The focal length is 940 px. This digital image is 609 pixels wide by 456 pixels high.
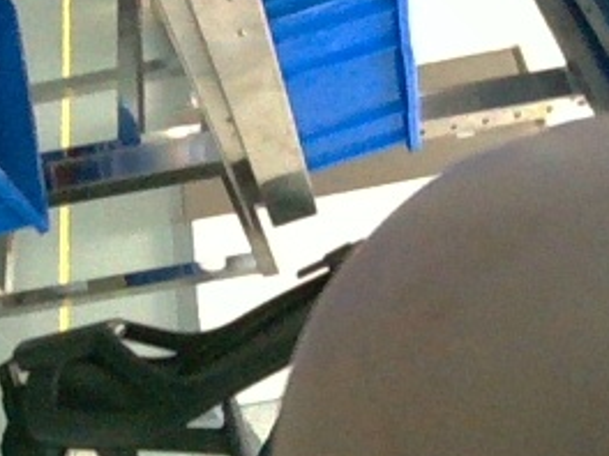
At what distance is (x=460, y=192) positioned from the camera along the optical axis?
0.082 meters

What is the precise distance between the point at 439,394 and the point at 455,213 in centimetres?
1.6

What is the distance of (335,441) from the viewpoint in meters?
0.079

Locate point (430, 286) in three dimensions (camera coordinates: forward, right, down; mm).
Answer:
(77, 10, 5)

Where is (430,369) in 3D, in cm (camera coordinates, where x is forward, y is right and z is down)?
(7.4, 1.0, 1.1)

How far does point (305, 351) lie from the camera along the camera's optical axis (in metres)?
0.087

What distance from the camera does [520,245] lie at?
0.246 feet

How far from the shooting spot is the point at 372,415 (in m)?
0.077

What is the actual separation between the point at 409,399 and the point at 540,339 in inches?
0.46

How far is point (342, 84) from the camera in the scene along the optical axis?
1.167 meters

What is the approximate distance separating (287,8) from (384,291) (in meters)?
0.976

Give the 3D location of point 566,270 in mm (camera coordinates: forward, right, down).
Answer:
(72, 20, 3)

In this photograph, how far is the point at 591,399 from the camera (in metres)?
0.068

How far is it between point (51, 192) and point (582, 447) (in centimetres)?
149.3

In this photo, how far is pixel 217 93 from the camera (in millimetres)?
1066

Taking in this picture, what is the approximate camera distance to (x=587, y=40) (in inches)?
56.72

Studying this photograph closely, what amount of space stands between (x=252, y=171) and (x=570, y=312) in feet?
3.902
